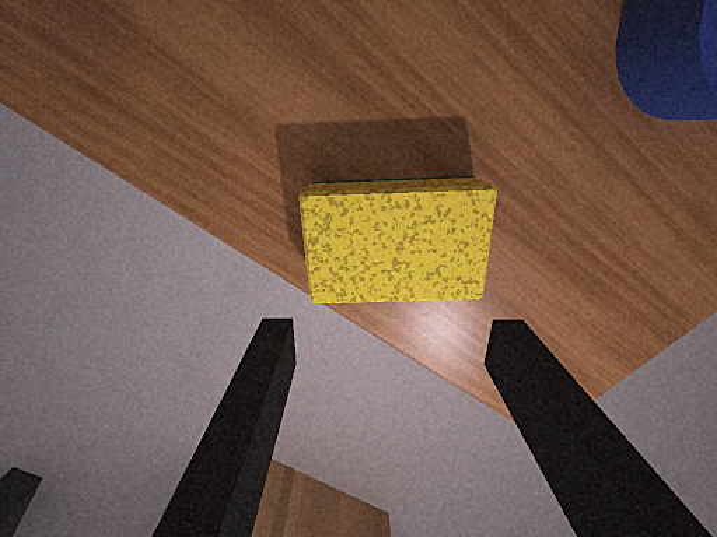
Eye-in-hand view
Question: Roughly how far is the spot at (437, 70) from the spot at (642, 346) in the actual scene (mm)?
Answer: approximately 261 mm

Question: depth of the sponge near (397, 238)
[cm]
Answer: approximately 18.0 cm

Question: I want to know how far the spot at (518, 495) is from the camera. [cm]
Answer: approximately 146.8 cm

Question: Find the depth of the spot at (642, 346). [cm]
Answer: approximately 25.5 cm

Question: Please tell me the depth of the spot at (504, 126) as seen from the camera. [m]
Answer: approximately 0.191 m

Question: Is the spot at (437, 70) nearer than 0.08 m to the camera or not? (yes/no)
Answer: no

